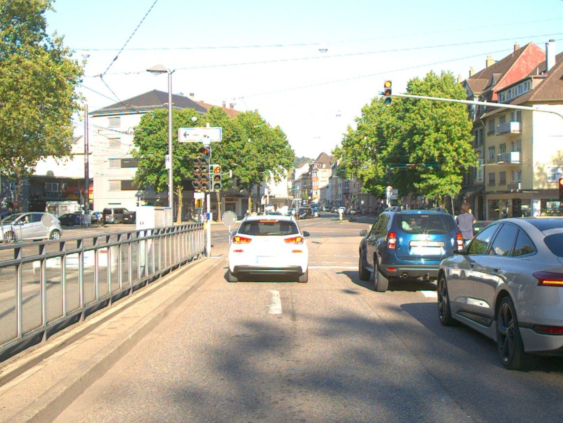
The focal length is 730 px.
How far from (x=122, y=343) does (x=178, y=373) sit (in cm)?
119

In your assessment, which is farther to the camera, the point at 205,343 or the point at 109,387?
the point at 205,343

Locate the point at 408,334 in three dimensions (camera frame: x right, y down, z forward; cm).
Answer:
(164, 151, 944)

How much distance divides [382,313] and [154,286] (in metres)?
4.35

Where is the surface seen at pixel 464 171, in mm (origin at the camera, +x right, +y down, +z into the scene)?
(19022, -3932, 76190)

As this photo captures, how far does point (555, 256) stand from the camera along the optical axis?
691cm

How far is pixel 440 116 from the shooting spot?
2868 inches

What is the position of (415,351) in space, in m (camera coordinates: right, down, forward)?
(1.49, 1.49, 8.15)

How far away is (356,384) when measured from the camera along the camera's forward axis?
663cm

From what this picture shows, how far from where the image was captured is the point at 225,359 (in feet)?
25.4

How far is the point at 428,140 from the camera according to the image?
7343 cm

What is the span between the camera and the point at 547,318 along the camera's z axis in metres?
6.66

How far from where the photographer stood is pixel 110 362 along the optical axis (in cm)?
725

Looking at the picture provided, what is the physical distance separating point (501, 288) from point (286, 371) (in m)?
2.45

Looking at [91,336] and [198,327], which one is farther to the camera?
[198,327]

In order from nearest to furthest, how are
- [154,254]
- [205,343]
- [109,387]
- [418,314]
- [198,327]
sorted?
[109,387]
[205,343]
[198,327]
[418,314]
[154,254]

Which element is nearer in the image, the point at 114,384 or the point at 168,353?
the point at 114,384

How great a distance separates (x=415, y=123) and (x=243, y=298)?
6253 cm

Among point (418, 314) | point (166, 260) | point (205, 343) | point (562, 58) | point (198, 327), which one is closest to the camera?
point (205, 343)

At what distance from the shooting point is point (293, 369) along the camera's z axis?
7.28 m

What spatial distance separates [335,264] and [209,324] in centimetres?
1285

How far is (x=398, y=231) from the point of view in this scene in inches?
558

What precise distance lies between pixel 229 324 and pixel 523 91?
67782mm
